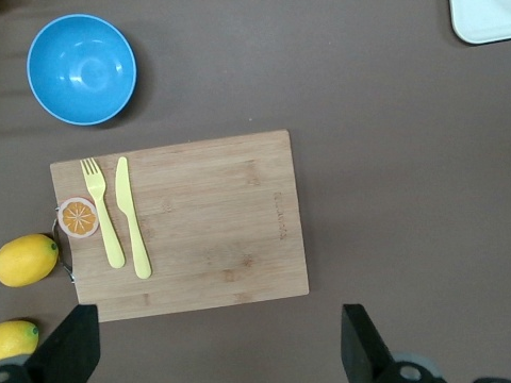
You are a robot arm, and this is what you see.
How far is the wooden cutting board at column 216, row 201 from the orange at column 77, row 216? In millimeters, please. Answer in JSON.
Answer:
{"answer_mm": 194}
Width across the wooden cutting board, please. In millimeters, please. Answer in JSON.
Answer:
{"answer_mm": 322}
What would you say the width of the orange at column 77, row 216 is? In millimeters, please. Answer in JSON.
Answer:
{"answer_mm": 55}
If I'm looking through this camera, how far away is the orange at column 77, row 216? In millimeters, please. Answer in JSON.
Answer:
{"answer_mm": 568}
